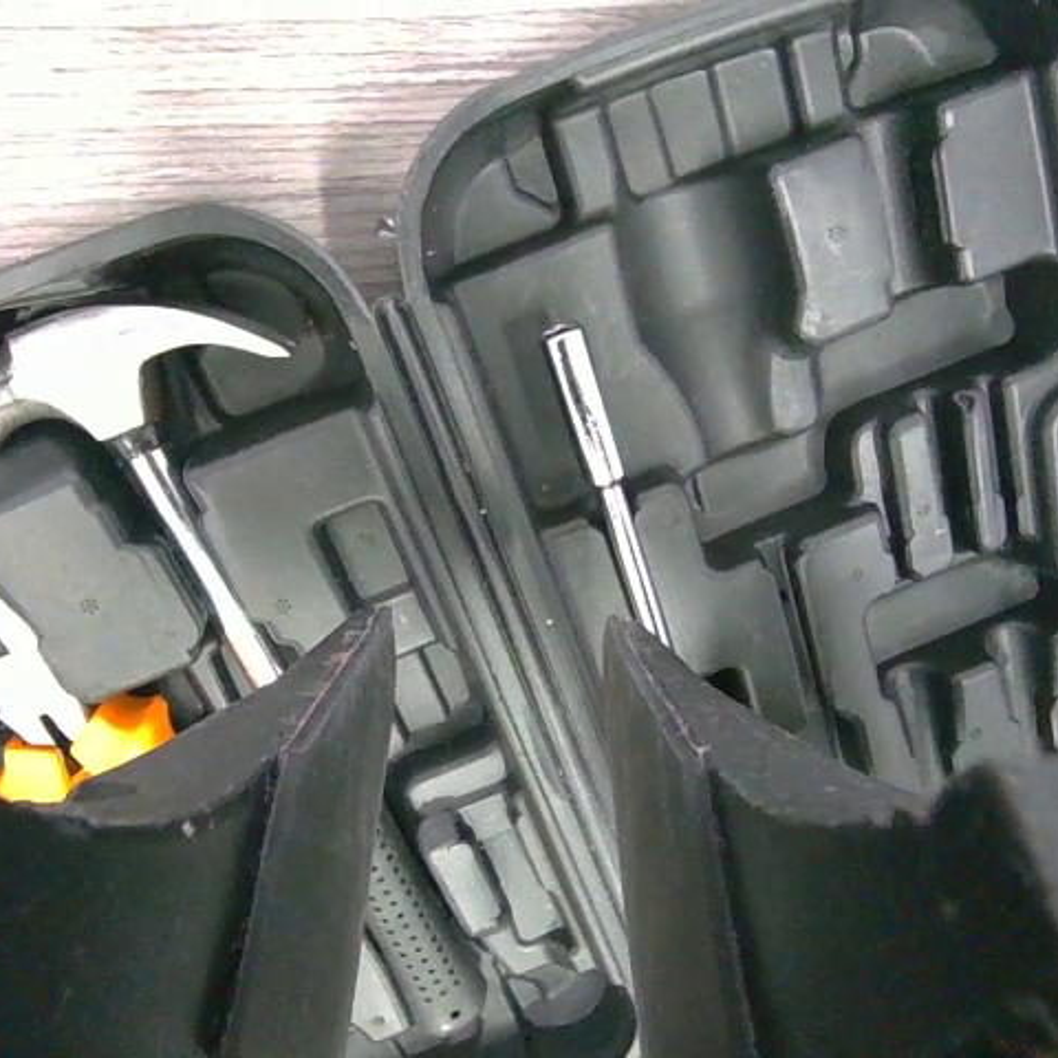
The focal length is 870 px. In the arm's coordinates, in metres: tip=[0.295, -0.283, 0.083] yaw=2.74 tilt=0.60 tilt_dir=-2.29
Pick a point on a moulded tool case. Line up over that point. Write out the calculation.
Moulded tool case: at (823, 221)
Spot straight below the gripper: (463, 567)
Gap right in the image: about 0.075 m
Gap up in the image: about 0.070 m
Image right, in the arm's axes = (cos(yaw), sin(yaw)) = (cos(2.74), sin(2.74)) = (-0.920, 0.391)
Image up, in the arm's axes = (-sin(yaw), cos(yaw)) = (-0.391, -0.920)
Move = gap right * image right + gap up * image up = 0.075 * (-0.920, 0.391) + 0.070 * (-0.391, -0.920) = (-0.096, -0.035) m
Goal = tip + move = (0.295, -0.283) + (-0.096, -0.035) = (0.199, -0.318) m
Length of the move = sqrt((-0.096)^2 + (-0.035)^2) = 0.102 m
Lined up already (within 0.02 m)? 0.102 >= 0.02, so no
